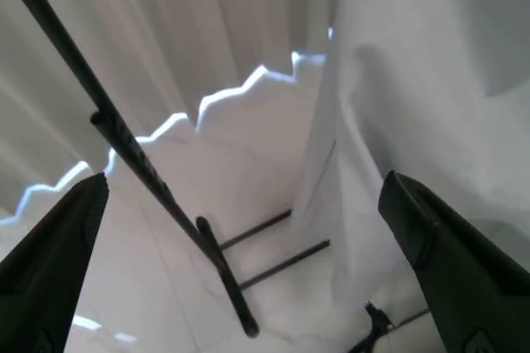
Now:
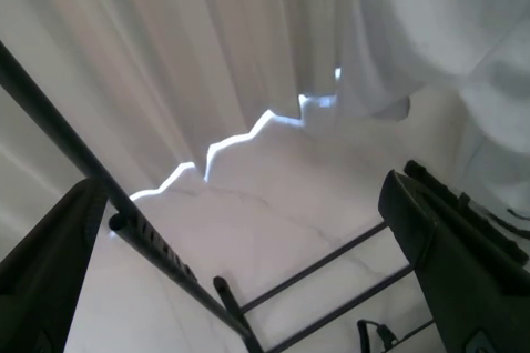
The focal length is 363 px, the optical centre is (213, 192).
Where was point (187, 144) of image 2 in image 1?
[181, 96]
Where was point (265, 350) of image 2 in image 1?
[239, 283]
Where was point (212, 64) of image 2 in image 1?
[207, 13]
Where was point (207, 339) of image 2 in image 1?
[187, 272]
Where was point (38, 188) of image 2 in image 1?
[37, 126]
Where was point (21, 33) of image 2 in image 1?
out of view
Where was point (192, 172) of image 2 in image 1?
[184, 122]
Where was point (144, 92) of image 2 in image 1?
[140, 35]
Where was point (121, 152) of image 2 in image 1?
[115, 95]
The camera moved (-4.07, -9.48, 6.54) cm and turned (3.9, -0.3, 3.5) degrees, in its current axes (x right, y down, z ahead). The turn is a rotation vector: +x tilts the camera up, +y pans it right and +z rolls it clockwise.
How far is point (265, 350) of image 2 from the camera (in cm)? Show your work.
In image 1: (239, 283)
Lens distortion: small
Corrected for the turn = (239, 283) rotated by (-3.9, 0.3, -3.5) degrees = (248, 308)
Parallax in y = 308 - 350 = -42 px
Pixels from centre = 308 - 192 = 116 px
Depth = (focal length * move down - pixels from centre * move ahead) / parallax = (363 * (-9.48) - 116 * 6.54) / (-42) = (-3441.24 - 758.64) / (-42) = -4199.88 / (-42) = 100.0 cm
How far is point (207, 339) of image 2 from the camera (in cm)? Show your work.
In image 1: (187, 272)
Lens distortion: small
Corrected for the turn = (187, 272) rotated by (-3.9, 0.3, -3.5) degrees = (194, 300)
Parallax in y = 300 - 339 = -39 px
Pixels from centre = 300 - 192 = 108 px
Depth = (focal length * move down - pixels from centre * move ahead) / parallax = (363 * (-9.48) - 108 * 6.54) / (-39) = (-3441.24 - 706.32) / (-39) = -4147.56 / (-39) = 106.3 cm
